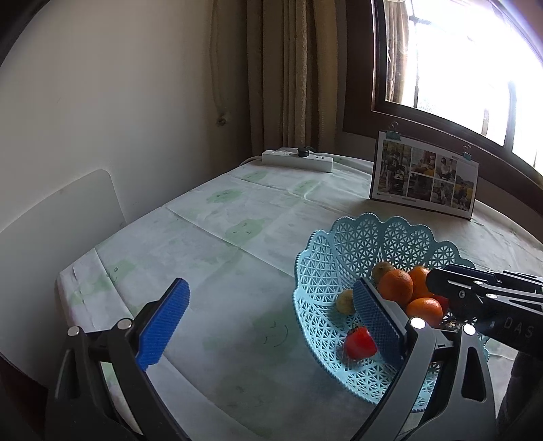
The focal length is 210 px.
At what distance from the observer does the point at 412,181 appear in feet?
1.173

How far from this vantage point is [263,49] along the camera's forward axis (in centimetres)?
62.8

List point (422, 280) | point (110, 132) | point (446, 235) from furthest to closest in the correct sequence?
point (110, 132)
point (446, 235)
point (422, 280)

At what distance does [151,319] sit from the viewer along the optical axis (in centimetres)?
7.0

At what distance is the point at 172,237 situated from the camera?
0.941 feet

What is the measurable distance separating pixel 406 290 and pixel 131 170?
0.710 metres

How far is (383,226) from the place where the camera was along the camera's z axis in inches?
9.11

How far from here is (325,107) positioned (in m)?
0.707

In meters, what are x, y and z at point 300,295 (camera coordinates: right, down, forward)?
(0.024, 0.057, 0.155)

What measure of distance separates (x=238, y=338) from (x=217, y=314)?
0.034 m

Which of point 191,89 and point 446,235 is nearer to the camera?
point 446,235

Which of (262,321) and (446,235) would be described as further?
(446,235)

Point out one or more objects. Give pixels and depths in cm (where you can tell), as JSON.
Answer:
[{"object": "white power strip", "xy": [297, 159], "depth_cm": 51.7}, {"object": "white panel", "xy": [58, 217]}, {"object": "light-blue lattice basket", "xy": [316, 244], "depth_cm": 20.0}, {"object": "red tomato", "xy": [360, 343], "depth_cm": 13.6}]

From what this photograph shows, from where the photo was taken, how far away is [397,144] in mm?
347

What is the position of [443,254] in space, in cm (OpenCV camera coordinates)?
(21.4, 4.0, 18.7)

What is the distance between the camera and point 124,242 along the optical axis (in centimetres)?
27.4

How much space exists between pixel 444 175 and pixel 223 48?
0.851 m

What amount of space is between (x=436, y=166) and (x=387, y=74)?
660 millimetres
